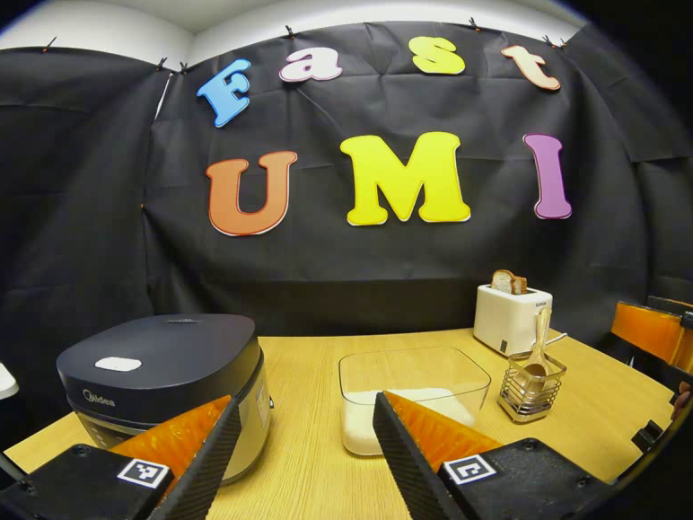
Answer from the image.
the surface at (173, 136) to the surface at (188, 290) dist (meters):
0.64
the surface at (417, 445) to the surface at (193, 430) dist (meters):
0.09
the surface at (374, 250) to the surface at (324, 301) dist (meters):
0.21
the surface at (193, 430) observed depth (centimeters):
9
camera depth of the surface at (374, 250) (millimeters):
751
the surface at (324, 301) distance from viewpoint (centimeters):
77
